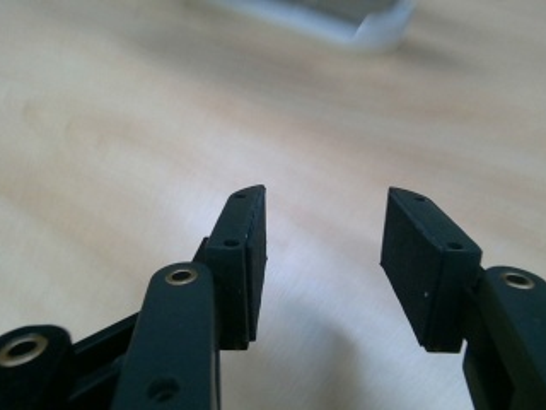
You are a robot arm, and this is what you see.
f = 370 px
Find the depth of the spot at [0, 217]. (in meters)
0.145 m

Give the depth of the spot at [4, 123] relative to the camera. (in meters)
0.179 m

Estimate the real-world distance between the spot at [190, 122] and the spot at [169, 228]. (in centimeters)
6.3 cm

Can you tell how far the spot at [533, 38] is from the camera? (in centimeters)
25.5 cm

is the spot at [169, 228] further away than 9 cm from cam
yes

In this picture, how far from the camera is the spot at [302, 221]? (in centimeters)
14.8 cm

